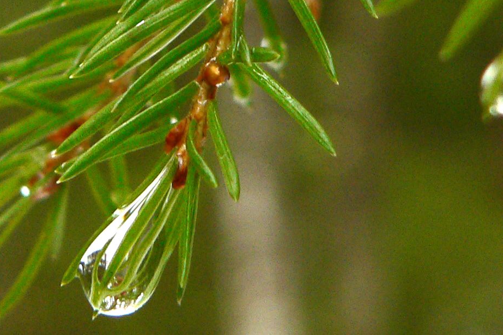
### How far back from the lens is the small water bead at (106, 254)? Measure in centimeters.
9.7 cm

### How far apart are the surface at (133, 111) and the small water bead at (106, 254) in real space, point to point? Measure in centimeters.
1.5 cm

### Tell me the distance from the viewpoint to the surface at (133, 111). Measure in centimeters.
9.8 cm

